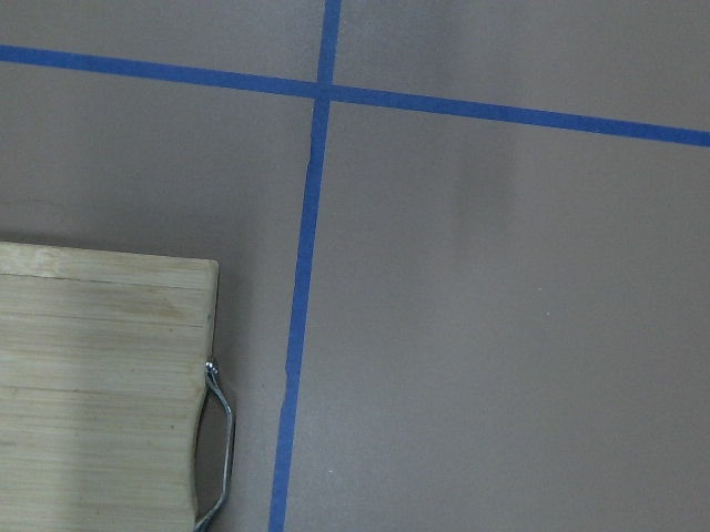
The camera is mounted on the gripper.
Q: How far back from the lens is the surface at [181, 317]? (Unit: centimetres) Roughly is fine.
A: 31 cm
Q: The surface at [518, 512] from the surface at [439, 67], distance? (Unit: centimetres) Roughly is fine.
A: 31 cm
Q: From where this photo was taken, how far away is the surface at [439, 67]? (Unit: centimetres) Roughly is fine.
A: 34 cm
